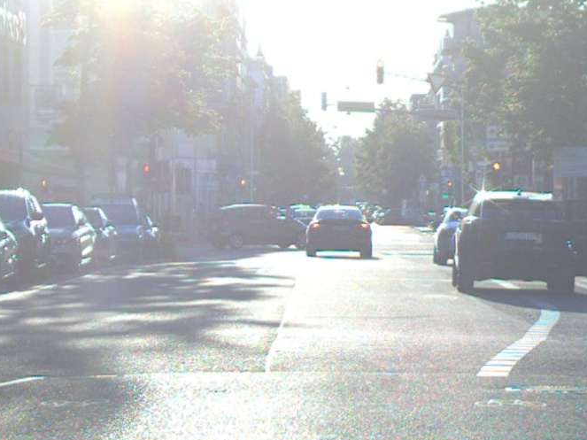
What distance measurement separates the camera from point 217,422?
1944 centimetres

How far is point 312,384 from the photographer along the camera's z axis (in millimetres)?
22966

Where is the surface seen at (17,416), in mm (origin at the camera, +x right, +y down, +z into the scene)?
(-1862, 1315, 20498)

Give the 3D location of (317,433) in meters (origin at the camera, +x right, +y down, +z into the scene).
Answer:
(0.15, 1.30, 18.61)

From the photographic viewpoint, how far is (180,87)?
2991 inches

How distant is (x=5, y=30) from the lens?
252 feet

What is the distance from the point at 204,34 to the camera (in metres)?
77.5

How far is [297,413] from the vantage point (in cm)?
2011

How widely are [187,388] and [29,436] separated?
13.6 feet

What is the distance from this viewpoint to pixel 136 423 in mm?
19571

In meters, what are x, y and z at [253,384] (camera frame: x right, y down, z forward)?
(-0.30, 1.23, 22.82)

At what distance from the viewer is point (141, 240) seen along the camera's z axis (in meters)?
80.1

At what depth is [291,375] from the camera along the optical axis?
78.7 ft
